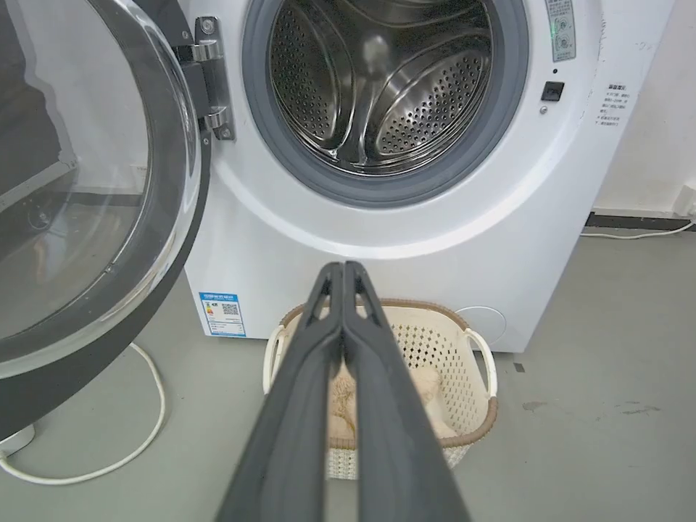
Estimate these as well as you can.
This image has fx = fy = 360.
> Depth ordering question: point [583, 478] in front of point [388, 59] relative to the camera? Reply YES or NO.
YES.
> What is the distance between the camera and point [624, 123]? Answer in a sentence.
It's about 41 cm away.
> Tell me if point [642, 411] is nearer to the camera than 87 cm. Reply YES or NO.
YES.
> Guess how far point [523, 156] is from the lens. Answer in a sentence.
It's about 46 cm away.
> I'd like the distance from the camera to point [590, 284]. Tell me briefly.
About 88 cm from the camera.
